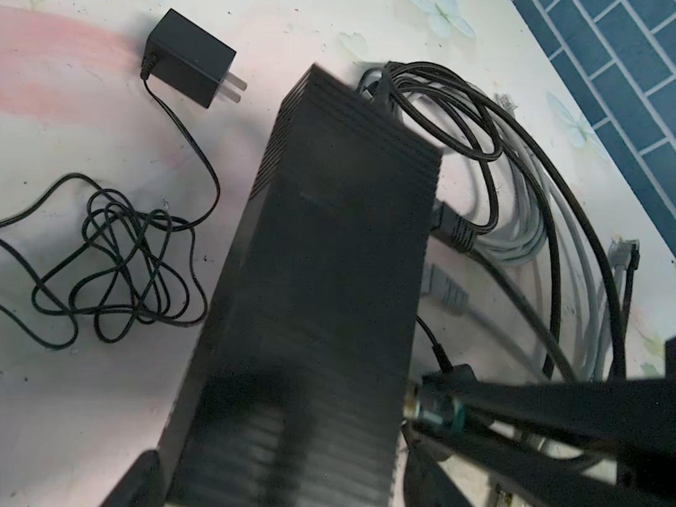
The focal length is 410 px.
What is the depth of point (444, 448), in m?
0.146
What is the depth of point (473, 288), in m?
0.325
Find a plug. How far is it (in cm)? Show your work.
Pixel: (187, 59)
Opposite edges: (148, 37), (239, 98)
Span in pixels = sqrt((239 - 148)^2 + (98 - 37)^2) = 110 px
Real span: about 6.9 cm
Depth = focal length * real span / span in pixels = 410 * 6.9 / 110 = 25.7 cm
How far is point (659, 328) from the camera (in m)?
0.428
